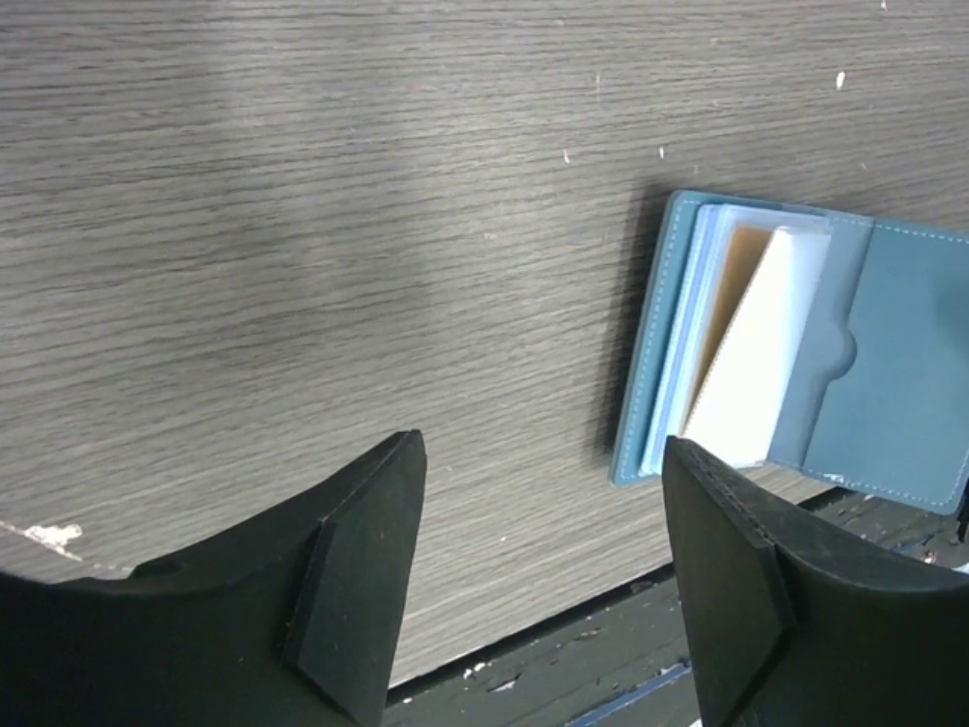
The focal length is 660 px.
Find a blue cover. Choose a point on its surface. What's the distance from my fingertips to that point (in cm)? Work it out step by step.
Where the fingertips would meet: pixel (538, 446), depth ≈ 14.9 cm
Blue cover: pixel (924, 296), depth ≈ 22.9 cm
Ahead = object depth - fingertip depth = 22.9 - 14.9 = 8.0 cm
Right of the fingertips ≈ 13.4 cm
Down from the fingertips ≈ -4.3 cm
Total distance = √(ahead² + right² + down²) = √(8.0² + 13.4² + (-4.3)²) = 16.2 cm
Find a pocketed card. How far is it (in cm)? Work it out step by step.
Pixel: (831, 329)
Edges: (811, 474), (854, 215)
Size in pixels = √((854 - 811)² + (474 - 215)²) = 263 px
True size ≈ 9.8 cm
Depth = focal length × true size / size in pixels = 660 × 9.8 / 263 = 24.6 cm
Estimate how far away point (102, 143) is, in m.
0.14
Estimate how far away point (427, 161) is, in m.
0.17
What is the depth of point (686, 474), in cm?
12.2
